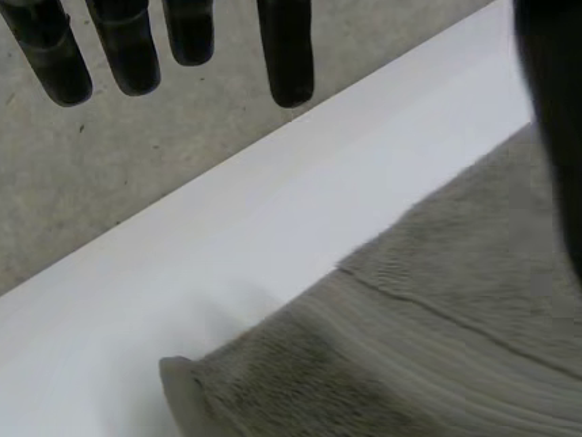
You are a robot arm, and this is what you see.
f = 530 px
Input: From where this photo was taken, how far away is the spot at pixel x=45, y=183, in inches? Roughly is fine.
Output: I'd estimate 20 inches.
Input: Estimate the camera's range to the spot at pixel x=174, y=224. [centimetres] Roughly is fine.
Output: I'd say 50 centimetres.
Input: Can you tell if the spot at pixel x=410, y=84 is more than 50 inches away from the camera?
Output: No.
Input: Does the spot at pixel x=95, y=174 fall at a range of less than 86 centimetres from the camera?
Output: Yes.
